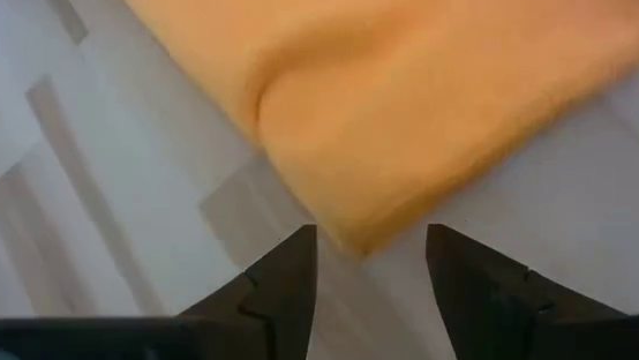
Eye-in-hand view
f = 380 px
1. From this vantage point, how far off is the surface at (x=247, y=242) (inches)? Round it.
6in
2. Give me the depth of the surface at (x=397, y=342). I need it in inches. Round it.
5in
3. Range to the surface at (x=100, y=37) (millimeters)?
171mm
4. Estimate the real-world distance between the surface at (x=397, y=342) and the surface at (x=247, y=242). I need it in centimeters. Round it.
6cm
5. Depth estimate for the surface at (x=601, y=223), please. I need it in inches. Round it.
4in
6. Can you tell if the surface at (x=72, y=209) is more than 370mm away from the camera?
no
